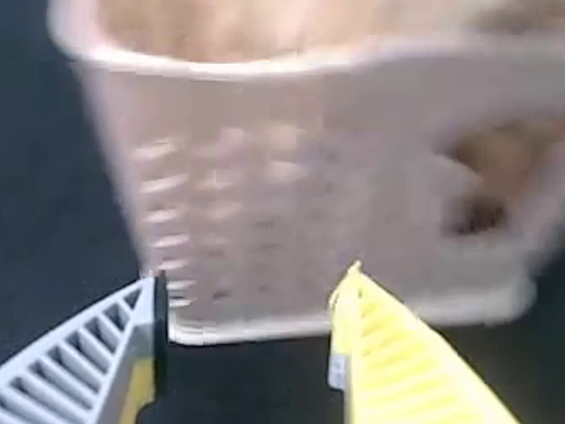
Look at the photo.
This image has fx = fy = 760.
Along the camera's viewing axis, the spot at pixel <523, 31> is 14.6cm out.
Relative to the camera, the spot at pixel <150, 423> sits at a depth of 26.2cm.
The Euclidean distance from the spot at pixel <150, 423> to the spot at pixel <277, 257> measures 8.4cm.
